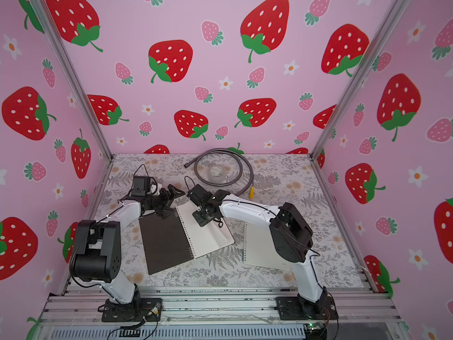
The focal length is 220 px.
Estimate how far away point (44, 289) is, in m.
0.765
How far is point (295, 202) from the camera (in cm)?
104.4
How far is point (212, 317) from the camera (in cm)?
74.3
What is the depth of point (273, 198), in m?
1.062
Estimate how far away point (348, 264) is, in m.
0.866
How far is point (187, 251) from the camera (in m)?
0.890
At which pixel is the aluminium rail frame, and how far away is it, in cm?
(188, 312), 75.7 cm
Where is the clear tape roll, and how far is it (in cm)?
(216, 173), 115.7 cm
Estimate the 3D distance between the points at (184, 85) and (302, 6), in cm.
51.2
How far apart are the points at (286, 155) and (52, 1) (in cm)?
121.9
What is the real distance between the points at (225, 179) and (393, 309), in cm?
80.6
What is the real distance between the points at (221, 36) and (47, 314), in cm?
119.2
